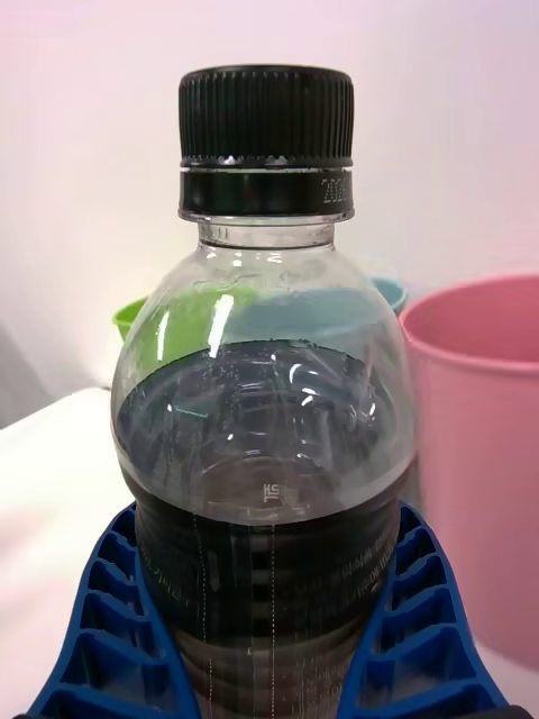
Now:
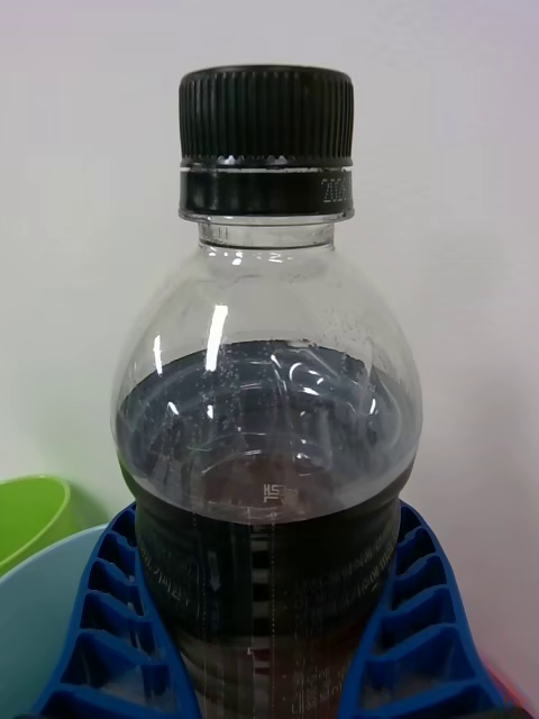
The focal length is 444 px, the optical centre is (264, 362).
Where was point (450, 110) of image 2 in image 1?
out of view
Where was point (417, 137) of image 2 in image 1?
out of view
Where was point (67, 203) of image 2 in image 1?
[296, 23]
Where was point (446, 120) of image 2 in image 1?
out of view
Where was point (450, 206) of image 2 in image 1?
out of view
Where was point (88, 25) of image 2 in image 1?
out of view
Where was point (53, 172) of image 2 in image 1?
out of view
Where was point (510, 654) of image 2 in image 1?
out of view
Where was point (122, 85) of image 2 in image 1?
out of view
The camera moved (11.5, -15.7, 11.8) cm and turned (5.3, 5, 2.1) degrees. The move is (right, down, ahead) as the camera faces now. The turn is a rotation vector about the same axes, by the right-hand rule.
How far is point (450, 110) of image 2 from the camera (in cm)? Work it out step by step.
In image 1: out of view, so can't triangulate
Estimated depth ≈ 20.1 cm
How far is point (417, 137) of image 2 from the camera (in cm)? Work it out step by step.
In image 1: out of view, so can't triangulate
Estimated depth ≈ 20.9 cm
